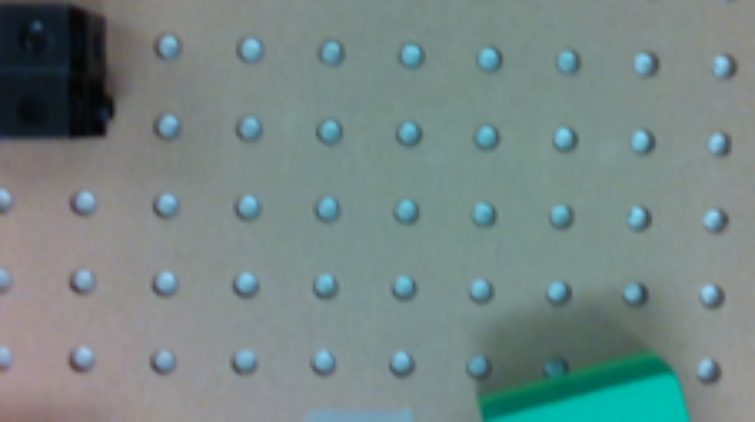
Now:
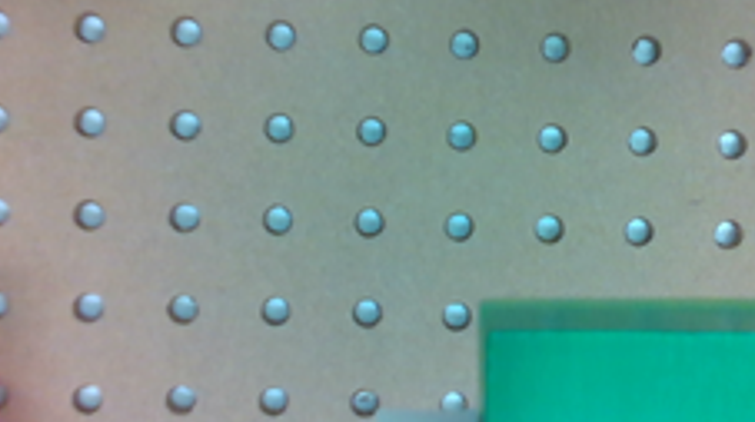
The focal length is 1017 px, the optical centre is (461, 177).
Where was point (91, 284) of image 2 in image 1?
[164, 419]
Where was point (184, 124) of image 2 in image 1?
[244, 283]
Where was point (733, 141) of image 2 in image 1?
[713, 293]
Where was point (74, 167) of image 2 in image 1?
[152, 322]
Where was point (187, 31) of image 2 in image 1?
[248, 206]
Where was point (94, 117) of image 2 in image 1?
[168, 279]
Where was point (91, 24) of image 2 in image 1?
[167, 202]
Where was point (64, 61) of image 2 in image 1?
[143, 233]
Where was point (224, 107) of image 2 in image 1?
[279, 270]
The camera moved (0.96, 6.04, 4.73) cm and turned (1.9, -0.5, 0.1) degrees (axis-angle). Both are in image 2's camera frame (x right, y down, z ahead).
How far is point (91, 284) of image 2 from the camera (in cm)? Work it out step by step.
Same point in image 1: (164, 419)
Lens distortion: small
Without the rotation = (164, 419) rotated by (-1.9, 0.5, -0.1) degrees = (172, 455)
Parallax in y = 455 − 284 = 171 px
Pixels from centre = 455 − 177 = 278 px
Depth = (focal length × move down − pixels from centre × move ahead) ÷ parallax = (1017 × 6.04 − 278 × 4.73) ÷ 171 = (6142.68 − 1314.94) ÷ 171 = 4827.74 ÷ 171 = 28.2 cm
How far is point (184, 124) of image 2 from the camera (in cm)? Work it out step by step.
Same point in image 1: (244, 283)
Lens distortion: small
Without the rotation = (244, 283) rotated by (-1.9, 0.5, -0.1) degrees = (253, 317)
Parallax in y = 317 − 124 = 193 px
Pixels from centre = 317 − 177 = 140 px
Depth = (focal length × move down − pixels from centre × move ahead) ÷ parallax = (1017 × 6.04 − 140 × 4.73) ÷ 193 = (6142.68 − 662.2) ÷ 193 = 5480.48 ÷ 193 = 28.4 cm
